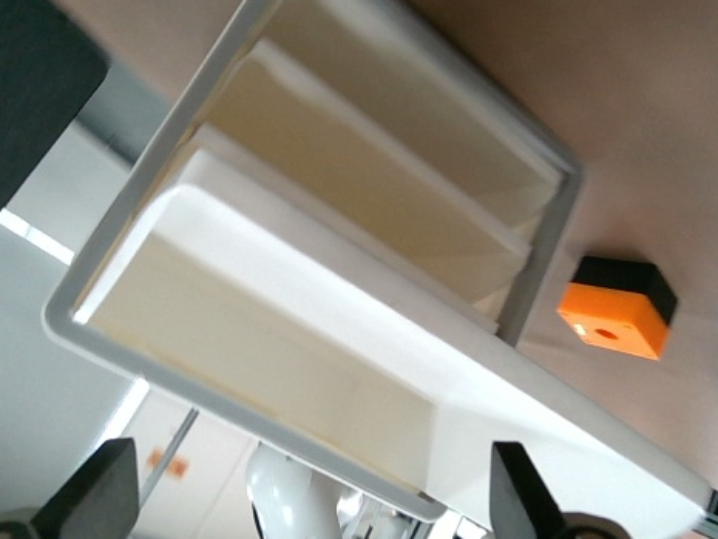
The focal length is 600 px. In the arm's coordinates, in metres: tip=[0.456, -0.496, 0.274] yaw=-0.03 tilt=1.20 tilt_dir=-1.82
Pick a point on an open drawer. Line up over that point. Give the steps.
Open drawer: pixel (270, 334)
Going straight down, the gripper lands: above the picture
Gap right in the picture ≈ -0.072 m
Gap up in the picture ≈ -0.183 m
Picture right, in the arm's axes = (cos(yaw), sin(yaw)) = (cos(-0.03), sin(-0.03)) = (1.000, -0.030)
Picture up, in the arm's axes = (-sin(yaw), cos(yaw)) = (0.030, 1.000)
Move = gap right · picture right + gap up · picture up = -0.072 · (1.000, -0.030) + (-0.183) · (0.030, 1.000) = (-0.077, -0.181) m
Goal = tip + move = (0.456, -0.496) + (-0.077, -0.181) = (0.379, -0.677) m
Distance to move = √((-0.077)² + (-0.181)²) = 0.197 m
Lined up to begin with (within 0.02 m)? 0.197 ≥ 0.02, so no
